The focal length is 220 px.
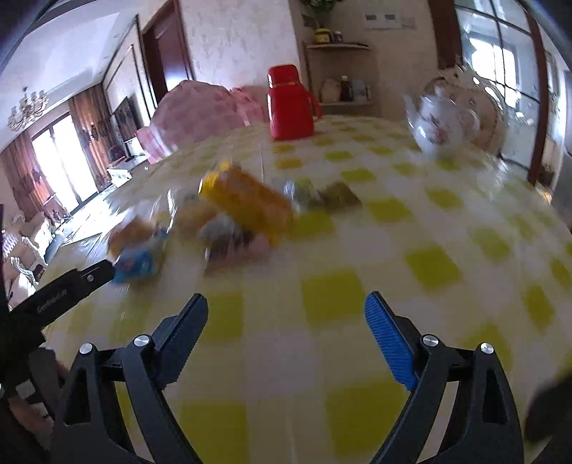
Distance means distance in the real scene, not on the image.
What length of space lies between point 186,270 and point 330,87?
4.051ft

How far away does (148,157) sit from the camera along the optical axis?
106.7cm

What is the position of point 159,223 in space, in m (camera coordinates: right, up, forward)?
(-0.191, 0.021, 0.290)

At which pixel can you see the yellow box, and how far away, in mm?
(247, 203), 237 mm

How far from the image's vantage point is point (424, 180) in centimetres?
32.3

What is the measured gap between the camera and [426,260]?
198mm

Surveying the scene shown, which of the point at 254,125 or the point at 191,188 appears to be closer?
the point at 191,188

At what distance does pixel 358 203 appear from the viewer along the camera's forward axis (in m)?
0.289

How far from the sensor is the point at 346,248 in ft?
0.763

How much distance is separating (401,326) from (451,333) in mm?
113

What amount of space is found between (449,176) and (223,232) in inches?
15.93

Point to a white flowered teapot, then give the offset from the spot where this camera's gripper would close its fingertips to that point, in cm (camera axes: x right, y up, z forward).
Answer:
(443, 121), offset (32.6, 27.7, 19.7)

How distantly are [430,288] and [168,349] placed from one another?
209 millimetres

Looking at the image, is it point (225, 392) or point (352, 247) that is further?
point (352, 247)

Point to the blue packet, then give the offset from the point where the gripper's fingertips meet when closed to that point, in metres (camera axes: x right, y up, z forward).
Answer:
(138, 264), offset (-0.176, 0.004, 0.086)

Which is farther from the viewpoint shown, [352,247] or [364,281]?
[352,247]

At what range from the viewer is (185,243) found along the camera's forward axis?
0.932 feet

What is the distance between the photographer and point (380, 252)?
220mm

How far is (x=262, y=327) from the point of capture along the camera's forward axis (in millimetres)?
175

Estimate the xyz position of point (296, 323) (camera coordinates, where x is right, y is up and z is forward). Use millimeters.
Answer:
(8, -72, 174)
